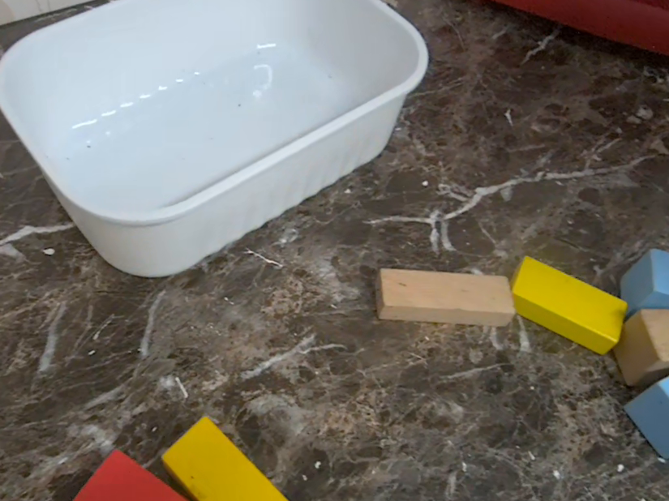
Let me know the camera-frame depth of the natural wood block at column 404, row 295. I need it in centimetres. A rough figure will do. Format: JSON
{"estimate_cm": 31}
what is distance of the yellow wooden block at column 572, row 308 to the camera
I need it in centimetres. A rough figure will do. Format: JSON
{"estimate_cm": 31}
